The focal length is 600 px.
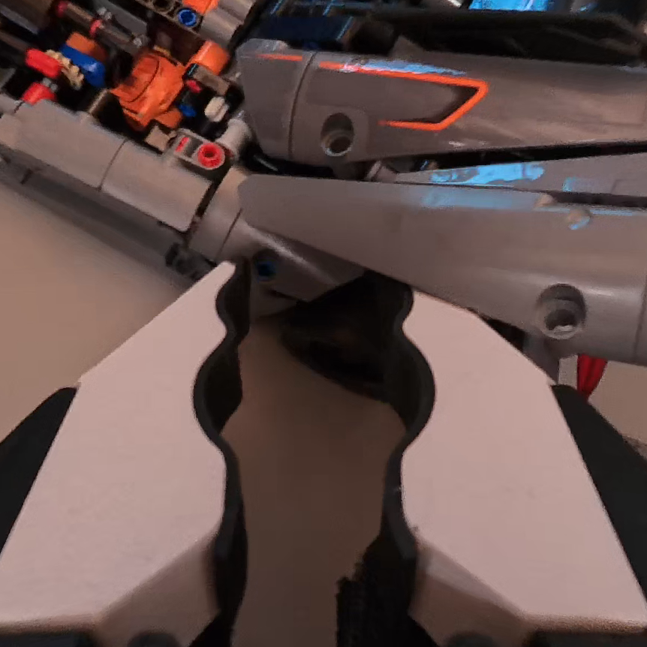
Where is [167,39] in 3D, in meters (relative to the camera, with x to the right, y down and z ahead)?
(-0.044, -0.081, 0.171)

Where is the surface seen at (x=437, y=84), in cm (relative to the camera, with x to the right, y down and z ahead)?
(2.2, -4.6, 11.6)

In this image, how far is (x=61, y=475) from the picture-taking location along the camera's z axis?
0.255 feet

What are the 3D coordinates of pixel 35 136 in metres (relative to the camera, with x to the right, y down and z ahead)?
(-0.071, -0.046, 0.148)

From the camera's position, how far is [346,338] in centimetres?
16.7

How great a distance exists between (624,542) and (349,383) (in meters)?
0.126

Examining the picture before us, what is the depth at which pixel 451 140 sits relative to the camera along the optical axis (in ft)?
0.388

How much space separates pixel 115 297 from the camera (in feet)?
0.618

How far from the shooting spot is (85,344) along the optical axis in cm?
18.4

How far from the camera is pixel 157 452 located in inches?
3.20

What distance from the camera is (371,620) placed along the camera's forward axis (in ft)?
0.611

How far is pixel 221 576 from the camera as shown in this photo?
0.072 metres

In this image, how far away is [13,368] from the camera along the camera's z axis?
0.582ft
